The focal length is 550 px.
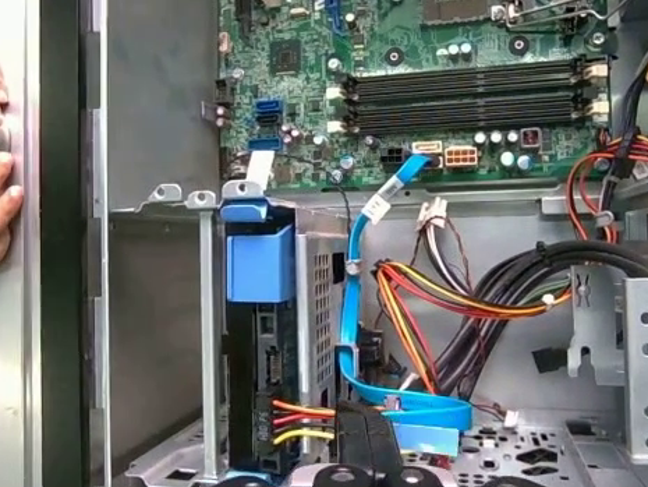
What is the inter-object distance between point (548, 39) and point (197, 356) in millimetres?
285

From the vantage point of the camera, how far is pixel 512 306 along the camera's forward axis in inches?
10.73

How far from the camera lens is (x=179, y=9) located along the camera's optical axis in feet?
1.083

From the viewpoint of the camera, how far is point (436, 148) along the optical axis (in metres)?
0.328

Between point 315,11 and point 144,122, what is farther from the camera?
point 315,11

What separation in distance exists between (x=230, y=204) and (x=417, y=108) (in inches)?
6.35

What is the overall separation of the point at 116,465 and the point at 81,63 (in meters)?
0.173

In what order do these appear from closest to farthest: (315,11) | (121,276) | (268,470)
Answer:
(268,470) → (121,276) → (315,11)

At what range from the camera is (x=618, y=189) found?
293 millimetres

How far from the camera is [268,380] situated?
0.220 m

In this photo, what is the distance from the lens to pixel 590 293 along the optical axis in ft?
0.904

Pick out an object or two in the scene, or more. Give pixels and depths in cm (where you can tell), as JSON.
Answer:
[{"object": "disk", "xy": [261, 364], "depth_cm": 22.1}, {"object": "light blue flat cable", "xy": [411, 410]}]

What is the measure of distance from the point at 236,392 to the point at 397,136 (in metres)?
0.191

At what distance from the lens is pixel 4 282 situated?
1.449 ft

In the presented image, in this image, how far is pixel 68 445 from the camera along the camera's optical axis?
0.721 ft

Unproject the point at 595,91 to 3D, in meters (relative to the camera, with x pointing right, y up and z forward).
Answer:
(0.148, 0.083, 0.294)

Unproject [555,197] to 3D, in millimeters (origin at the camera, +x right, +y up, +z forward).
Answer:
(138, 27, 324)

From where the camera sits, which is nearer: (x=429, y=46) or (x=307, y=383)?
(x=307, y=383)
